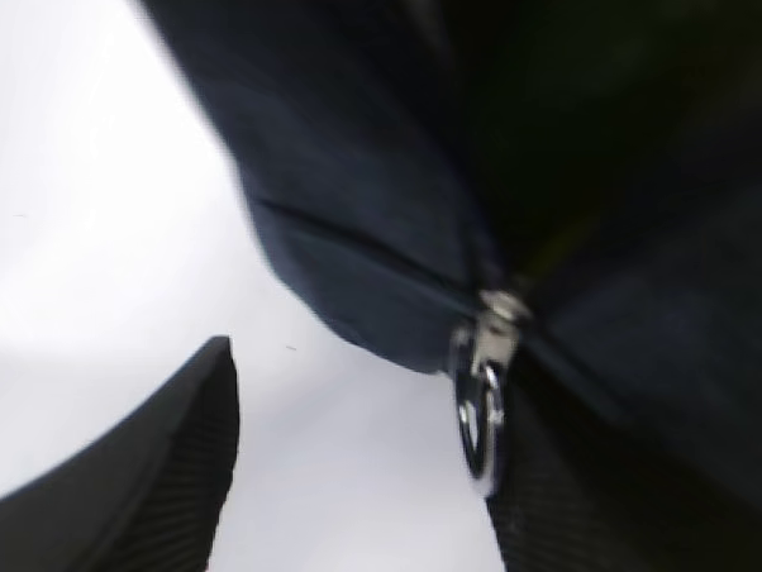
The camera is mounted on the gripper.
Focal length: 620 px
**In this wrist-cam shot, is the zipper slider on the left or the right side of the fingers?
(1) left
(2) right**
2

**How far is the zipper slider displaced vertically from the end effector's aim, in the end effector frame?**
up: 0.009 metres

